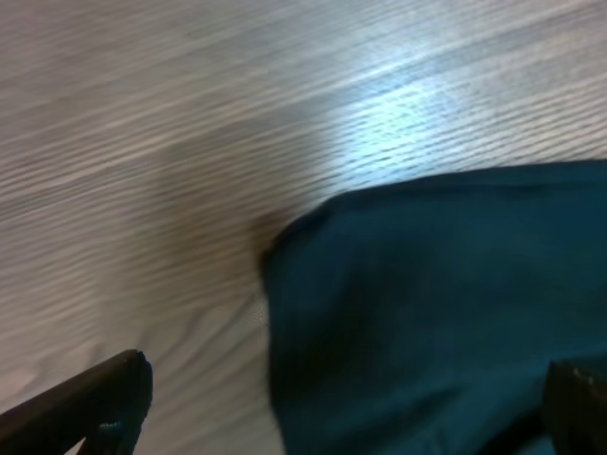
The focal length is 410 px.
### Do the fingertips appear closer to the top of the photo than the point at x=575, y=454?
Yes

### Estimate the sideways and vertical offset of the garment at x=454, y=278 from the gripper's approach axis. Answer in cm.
Right 6.1 centimeters, then down 5.8 centimeters

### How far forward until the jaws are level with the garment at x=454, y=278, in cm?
Approximately 13.0 centimeters

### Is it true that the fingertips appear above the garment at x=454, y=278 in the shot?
No

